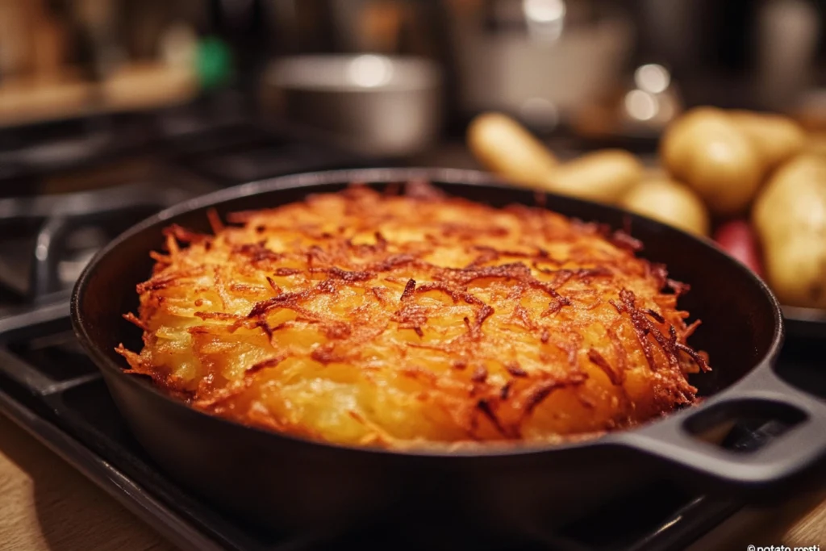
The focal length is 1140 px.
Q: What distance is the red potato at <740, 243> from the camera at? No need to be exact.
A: 56 cm
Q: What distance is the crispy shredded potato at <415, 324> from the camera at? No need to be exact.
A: 40 cm
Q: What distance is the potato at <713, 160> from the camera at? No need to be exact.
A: 58 cm
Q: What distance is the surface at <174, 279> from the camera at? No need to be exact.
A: 44 cm
